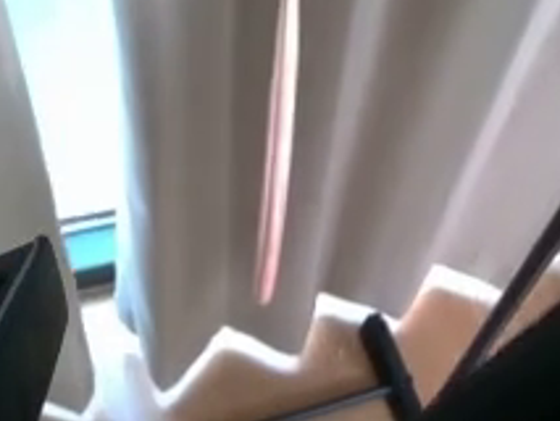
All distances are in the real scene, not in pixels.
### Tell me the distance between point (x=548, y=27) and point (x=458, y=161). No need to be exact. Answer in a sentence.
Measured point to point, point (x=548, y=27) and point (x=458, y=161) are 200 mm apart.

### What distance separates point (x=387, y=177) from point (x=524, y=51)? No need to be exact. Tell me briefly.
Straight-line distance, point (x=387, y=177) to point (x=524, y=51): 261 mm.

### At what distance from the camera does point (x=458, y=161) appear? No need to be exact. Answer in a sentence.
In camera coordinates, point (x=458, y=161) has a depth of 991 mm.

